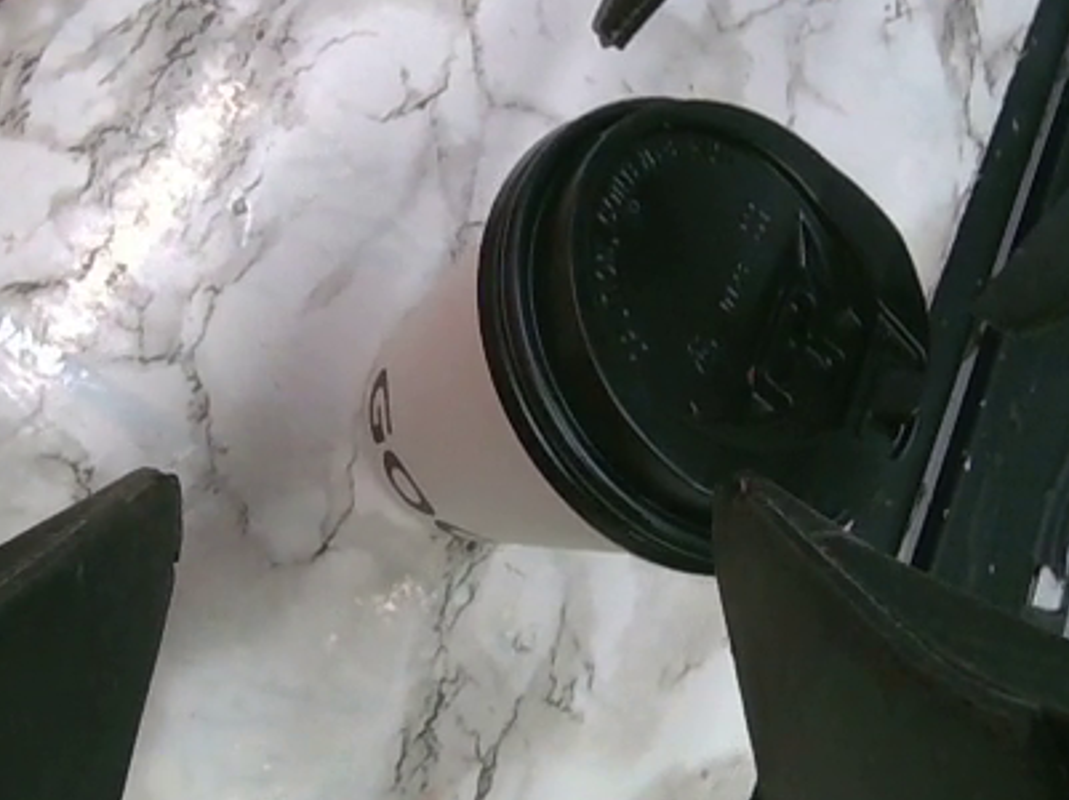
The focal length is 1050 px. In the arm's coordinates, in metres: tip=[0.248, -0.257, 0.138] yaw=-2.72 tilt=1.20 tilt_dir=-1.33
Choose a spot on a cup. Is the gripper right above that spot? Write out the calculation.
Cup: pixel (683, 308)
Going straight down, the gripper lands at: (255, 567)
Offset right in the picture ≈ 0.043 m
Offset up in the picture ≈ 0.034 m
Picture right, in the arm's axes = (cos(yaw), sin(yaw)) = (cos(-2.72), sin(-2.72)) = (-0.912, -0.409)
Picture up, in the arm's axes = (-sin(yaw), cos(yaw)) = (0.409, -0.912)
Move = offset right × picture right + offset up × picture up = 0.043 × (-0.912, -0.409) + 0.034 × (0.409, -0.912) = (-0.025, -0.049) m
New position = tip + move = (0.248, -0.257) + (-0.025, -0.049) = (0.223, -0.306) m
Length of the move = √((-0.025)² + (-0.049)²) = 0.055 m
Lined up (within 0.02 m)? 0.055 ≥ 0.02, so no
